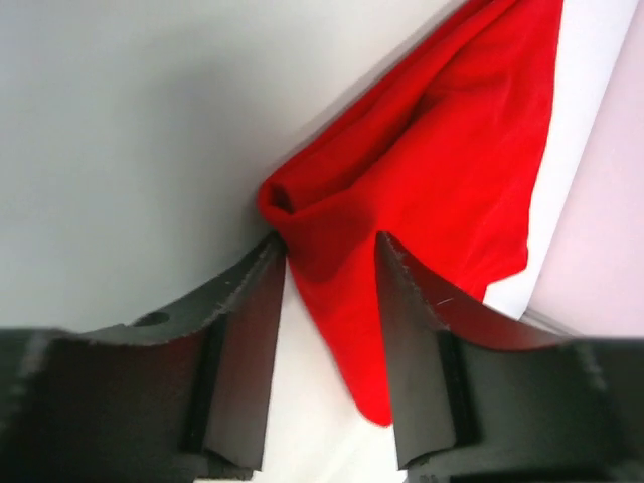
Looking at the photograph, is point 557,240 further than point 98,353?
Yes

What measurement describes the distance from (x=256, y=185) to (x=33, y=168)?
61 millimetres

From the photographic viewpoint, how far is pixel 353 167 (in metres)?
0.15

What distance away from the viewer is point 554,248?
24.75 inches

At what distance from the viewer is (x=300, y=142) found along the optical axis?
137 millimetres

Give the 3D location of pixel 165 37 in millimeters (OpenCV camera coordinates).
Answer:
(-38, -49, 93)

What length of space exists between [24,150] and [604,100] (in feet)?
1.88

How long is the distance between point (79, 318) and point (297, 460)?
19.0 centimetres

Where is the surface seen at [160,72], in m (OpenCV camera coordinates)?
(-0.041, -0.042, 0.095)

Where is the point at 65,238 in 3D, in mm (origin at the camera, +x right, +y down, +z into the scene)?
(-64, -1, 96)

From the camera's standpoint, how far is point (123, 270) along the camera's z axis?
0.11 metres

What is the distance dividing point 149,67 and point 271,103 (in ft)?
0.12

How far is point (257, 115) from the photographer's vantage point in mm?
120

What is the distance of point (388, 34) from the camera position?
146mm

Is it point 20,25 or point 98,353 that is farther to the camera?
point 20,25

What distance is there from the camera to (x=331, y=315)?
0.568ft

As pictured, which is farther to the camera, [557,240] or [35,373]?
[557,240]

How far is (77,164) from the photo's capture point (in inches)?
3.58

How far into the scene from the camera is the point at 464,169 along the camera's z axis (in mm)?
186

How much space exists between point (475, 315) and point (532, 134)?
0.616 feet

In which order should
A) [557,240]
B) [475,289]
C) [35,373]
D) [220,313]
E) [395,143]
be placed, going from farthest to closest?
[557,240], [475,289], [395,143], [220,313], [35,373]

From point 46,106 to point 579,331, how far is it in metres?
0.81

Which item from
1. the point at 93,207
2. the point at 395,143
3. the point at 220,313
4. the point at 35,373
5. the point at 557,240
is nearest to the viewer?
the point at 35,373
